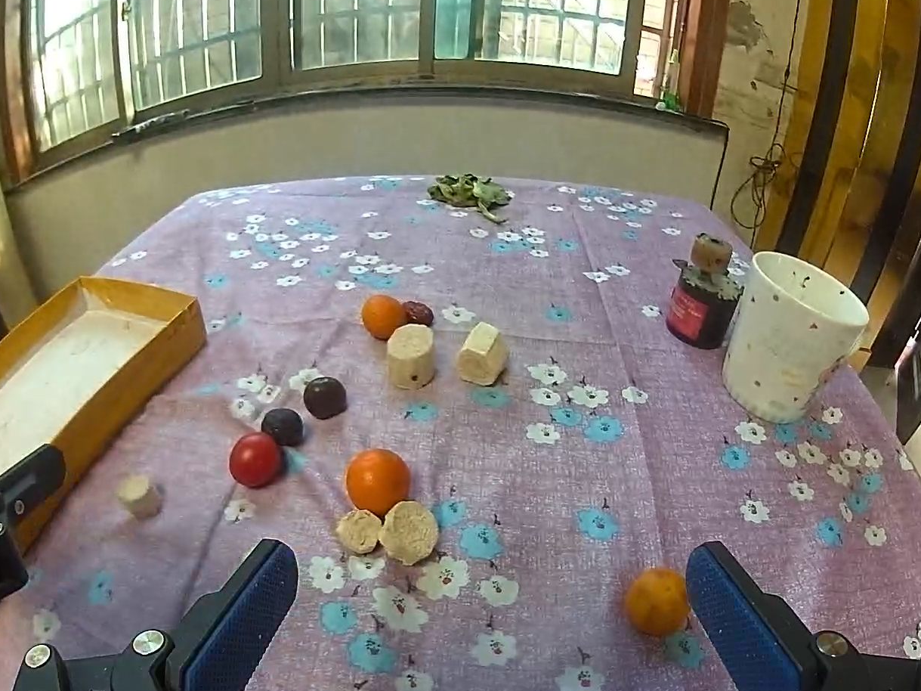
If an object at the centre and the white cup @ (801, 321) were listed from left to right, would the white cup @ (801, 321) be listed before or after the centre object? after
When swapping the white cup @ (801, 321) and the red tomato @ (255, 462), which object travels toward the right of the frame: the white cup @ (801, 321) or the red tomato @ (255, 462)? the red tomato
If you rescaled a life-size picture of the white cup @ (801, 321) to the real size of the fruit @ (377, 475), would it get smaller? yes
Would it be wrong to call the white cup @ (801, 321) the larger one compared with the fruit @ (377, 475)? no
